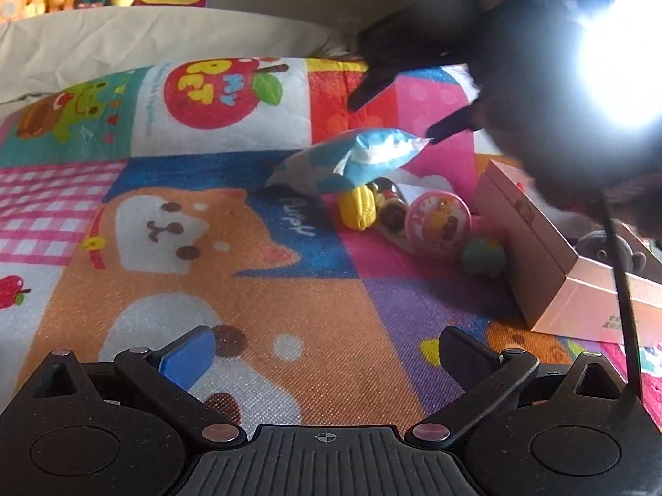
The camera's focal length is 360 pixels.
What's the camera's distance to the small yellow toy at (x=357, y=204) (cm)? That's 28.8 cm.
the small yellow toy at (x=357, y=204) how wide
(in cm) 3.0 cm
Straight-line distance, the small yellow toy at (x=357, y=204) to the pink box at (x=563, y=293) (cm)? Just about 17.5 cm.
